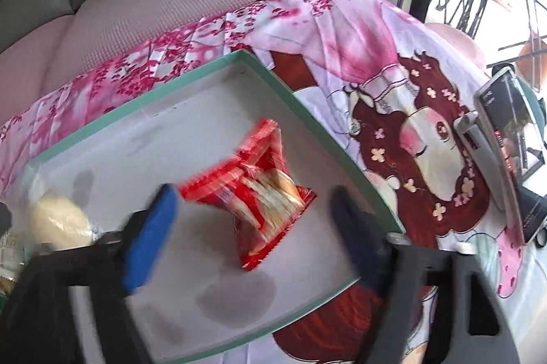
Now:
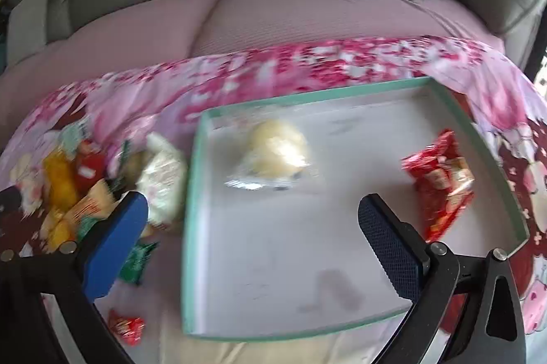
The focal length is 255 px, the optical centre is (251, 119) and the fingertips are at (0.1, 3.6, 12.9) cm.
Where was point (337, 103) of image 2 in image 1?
[137, 116]
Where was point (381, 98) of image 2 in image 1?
[187, 93]
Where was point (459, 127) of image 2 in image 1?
[284, 103]
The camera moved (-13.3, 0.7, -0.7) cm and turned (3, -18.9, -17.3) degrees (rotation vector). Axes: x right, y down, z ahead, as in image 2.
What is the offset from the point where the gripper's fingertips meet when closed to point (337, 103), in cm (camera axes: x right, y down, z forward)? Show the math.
Match in image 1: (137, 116)
Lens distortion: too large to triangulate
Depth by eye ~ 28.2 cm
Right of the camera ~ 10.1 cm
Down from the camera ~ -1.9 cm
From the fingertips = (right, down, depth) - fingertips = (10.1, -1.9, 28.2) - (0.1, 3.6, 12.9) = (10.0, -5.5, 15.3) cm
Would the fingertips close on that exact spot? no
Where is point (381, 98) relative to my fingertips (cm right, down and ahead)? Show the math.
Match in image 1: (187, 93)
Lens distortion: too large to triangulate
Depth by eye ~ 27.7 cm
Right of the camera ~ 15.7 cm
Down from the camera ~ -2.5 cm
From the fingertips = (right, down, depth) - fingertips = (15.7, -2.5, 27.7) - (0.1, 3.6, 12.9) = (15.6, -6.1, 14.8) cm
Would the fingertips close on that exact spot? no
